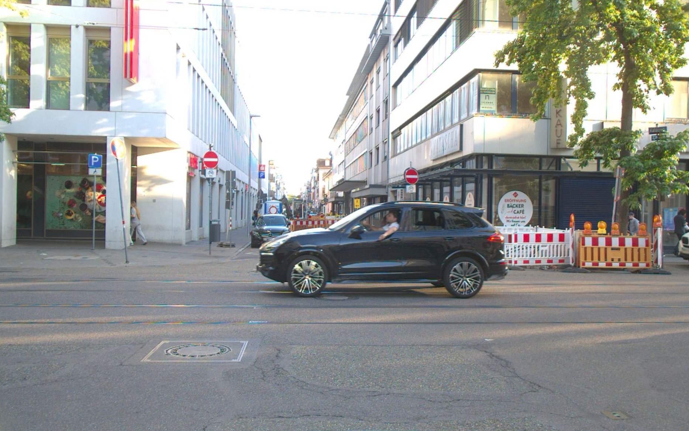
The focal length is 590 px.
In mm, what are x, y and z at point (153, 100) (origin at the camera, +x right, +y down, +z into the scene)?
(-6755, -3883, 21043)

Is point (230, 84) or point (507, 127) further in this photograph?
point (230, 84)

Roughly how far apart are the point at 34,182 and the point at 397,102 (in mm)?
24263

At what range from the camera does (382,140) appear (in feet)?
150

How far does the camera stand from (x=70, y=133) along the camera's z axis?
2080 centimetres

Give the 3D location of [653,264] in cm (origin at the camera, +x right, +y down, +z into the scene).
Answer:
(894, 135, 1714)

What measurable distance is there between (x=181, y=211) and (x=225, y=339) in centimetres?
1836

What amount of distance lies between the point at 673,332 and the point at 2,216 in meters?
20.7

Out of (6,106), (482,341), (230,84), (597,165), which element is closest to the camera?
(482,341)

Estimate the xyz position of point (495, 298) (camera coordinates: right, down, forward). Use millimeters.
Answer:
(2741, 1433, 10794)

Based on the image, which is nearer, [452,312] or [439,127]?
[452,312]

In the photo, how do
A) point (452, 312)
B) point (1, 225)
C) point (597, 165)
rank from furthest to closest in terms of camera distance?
point (597, 165) → point (1, 225) → point (452, 312)

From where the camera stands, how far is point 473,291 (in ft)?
36.0

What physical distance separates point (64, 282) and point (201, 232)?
61.9 feet

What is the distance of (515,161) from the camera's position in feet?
86.5

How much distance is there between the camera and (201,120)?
1127 inches

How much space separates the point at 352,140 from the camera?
7010 centimetres

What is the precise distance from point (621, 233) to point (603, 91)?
641 cm

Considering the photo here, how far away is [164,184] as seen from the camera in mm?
24527

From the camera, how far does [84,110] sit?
20899mm

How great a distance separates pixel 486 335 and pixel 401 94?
107 ft

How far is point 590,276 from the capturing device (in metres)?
15.2

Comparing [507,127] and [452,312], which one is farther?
[507,127]
